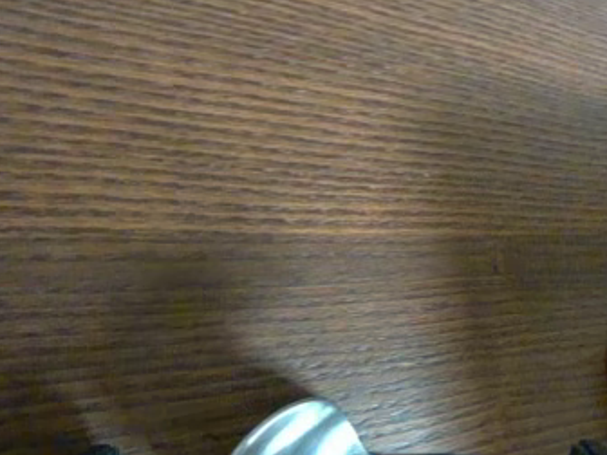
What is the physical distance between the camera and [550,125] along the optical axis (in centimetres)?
16.4

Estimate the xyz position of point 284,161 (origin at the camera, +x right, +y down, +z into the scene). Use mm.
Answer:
(-4, -14, 124)

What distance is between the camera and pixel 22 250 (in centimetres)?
10.0

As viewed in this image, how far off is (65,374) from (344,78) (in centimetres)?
8.3

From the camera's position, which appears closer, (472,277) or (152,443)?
(152,443)

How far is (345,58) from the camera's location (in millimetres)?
134

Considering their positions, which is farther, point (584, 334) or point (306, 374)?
point (584, 334)

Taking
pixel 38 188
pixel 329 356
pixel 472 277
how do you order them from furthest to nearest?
pixel 472 277
pixel 329 356
pixel 38 188

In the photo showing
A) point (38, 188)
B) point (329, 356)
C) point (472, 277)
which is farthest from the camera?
point (472, 277)

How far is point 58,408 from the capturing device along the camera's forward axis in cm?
9.8

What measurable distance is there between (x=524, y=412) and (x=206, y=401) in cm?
8.6

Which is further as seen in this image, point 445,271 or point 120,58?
point 445,271

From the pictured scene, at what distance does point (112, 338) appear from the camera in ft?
0.341

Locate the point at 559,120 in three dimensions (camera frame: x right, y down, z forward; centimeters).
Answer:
(7.4, -3.1, 16.6)

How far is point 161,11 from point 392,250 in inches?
2.68

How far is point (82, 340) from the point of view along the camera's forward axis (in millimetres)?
102

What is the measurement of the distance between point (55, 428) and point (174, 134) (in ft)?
0.183

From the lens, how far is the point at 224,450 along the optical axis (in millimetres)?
110

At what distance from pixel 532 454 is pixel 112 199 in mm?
120

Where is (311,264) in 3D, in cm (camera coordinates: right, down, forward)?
(0.2, 0.8, 12.4)

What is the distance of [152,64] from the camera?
0.374 feet

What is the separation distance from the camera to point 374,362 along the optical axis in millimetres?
128
